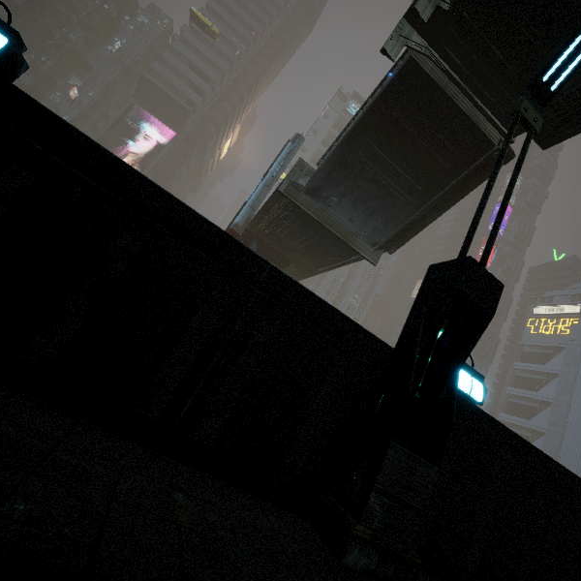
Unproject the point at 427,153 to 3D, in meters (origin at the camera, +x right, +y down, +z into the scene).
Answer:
(4.99, -5.02, 11.04)

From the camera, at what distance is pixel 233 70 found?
6006 cm

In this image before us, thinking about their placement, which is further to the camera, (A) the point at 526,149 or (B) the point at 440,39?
(B) the point at 440,39

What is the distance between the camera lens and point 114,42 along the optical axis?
54.3 m

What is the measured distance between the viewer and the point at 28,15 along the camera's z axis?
48198mm

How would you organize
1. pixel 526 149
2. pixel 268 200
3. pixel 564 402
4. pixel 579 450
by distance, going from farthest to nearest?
1. pixel 564 402
2. pixel 579 450
3. pixel 268 200
4. pixel 526 149

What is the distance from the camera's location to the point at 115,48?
54.3m

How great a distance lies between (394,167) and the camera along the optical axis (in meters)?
11.6

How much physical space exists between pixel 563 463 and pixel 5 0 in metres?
116

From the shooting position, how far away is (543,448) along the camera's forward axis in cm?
5597

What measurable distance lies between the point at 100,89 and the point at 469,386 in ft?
228

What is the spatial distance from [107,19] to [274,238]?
65.5 m

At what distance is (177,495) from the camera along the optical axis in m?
2.18

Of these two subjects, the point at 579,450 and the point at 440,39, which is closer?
the point at 440,39

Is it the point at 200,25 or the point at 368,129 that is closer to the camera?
the point at 368,129

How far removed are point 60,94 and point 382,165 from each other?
62.6 meters

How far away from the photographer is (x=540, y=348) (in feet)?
219

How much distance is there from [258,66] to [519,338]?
87.2 meters

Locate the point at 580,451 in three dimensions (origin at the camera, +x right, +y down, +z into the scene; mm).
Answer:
(48832, 26903, 51500)

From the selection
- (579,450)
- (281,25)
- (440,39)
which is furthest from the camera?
(281,25)

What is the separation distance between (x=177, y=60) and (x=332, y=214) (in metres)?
58.3

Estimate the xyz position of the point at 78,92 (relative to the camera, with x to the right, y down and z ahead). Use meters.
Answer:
(-34.44, -32.52, 50.76)

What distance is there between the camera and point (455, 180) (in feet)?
37.3
